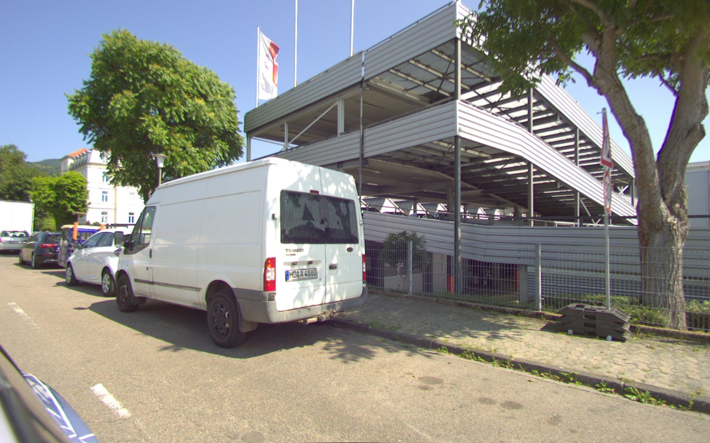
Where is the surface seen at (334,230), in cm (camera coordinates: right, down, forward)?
(-20, 14, 502)

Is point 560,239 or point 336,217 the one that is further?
point 560,239

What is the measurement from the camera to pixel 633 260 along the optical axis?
29.1 feet

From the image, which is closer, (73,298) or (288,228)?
(288,228)

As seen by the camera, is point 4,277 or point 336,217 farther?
point 4,277

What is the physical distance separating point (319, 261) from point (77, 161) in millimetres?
89406

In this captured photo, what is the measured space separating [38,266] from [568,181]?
22.3m

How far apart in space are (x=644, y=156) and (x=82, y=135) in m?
24.7

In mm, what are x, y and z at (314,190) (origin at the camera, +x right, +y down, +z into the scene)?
(-457, -373, 4796)

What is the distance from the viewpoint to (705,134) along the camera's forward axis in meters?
6.41

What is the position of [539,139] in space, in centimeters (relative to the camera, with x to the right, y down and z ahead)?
(766, -317, 1490)

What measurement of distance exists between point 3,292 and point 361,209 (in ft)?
30.3

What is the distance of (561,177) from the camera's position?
1646 centimetres

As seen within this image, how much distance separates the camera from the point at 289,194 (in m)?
4.39

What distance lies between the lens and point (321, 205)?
4.87m

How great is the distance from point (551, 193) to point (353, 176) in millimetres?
17558

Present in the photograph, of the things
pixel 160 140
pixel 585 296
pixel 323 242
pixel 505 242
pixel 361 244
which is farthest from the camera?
pixel 160 140

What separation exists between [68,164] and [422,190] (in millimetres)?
81568

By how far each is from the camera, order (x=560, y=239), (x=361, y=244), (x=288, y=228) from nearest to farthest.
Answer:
(x=288, y=228) < (x=361, y=244) < (x=560, y=239)

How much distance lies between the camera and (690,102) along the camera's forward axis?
6.53 meters

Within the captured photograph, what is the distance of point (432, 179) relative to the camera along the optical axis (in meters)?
20.6

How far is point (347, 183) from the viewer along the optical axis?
17.7 ft

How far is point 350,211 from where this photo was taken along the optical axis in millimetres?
5311
